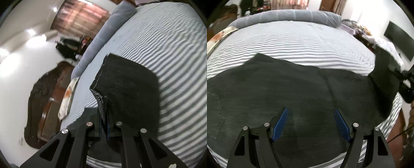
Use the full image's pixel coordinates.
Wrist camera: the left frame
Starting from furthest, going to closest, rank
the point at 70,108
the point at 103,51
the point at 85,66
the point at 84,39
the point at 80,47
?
the point at 84,39 → the point at 80,47 → the point at 85,66 → the point at 70,108 → the point at 103,51

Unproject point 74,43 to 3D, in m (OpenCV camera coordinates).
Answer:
(-0.818, -1.270, 1.950)

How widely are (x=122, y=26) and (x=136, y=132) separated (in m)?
0.879

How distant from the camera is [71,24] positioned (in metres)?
2.285

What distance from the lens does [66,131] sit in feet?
0.203

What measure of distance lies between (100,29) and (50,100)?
1368mm

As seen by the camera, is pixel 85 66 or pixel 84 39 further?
pixel 84 39

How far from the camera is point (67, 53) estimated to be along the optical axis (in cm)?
200.1

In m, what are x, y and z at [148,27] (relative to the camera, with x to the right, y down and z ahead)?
(0.218, -0.281, 0.245)

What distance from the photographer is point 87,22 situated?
7.442 ft

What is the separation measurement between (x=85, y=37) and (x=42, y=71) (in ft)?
7.099

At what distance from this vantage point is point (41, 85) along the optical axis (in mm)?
1216

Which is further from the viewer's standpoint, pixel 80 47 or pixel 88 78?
pixel 80 47

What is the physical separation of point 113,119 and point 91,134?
29 millimetres

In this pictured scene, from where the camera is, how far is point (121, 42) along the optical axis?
0.434m

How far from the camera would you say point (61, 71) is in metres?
1.670

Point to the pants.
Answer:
(128,88)

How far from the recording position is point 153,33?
0.206 meters
